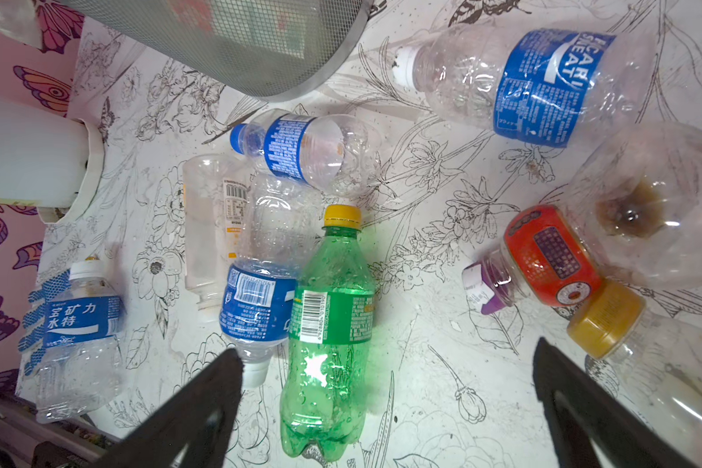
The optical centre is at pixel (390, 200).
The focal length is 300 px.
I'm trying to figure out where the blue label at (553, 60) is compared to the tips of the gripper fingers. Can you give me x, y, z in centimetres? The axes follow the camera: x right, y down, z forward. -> (9.3, -12.1, 7.3)
